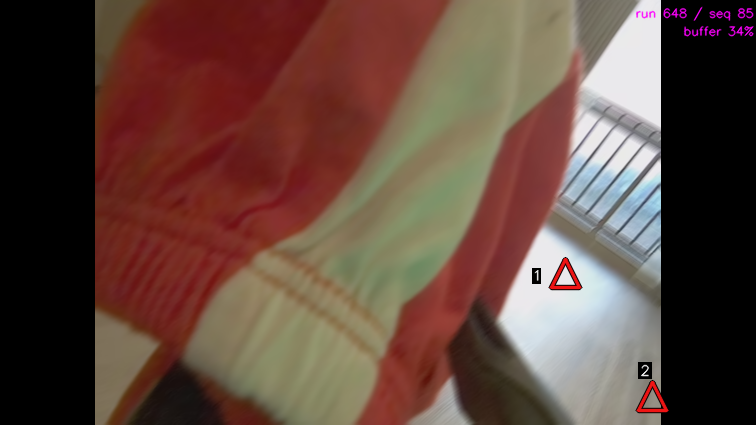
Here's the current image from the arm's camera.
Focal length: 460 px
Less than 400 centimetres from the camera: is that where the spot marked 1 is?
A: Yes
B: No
A

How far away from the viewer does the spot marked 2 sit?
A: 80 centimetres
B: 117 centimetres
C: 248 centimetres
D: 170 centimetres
D

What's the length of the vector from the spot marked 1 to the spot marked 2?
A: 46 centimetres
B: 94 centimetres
B

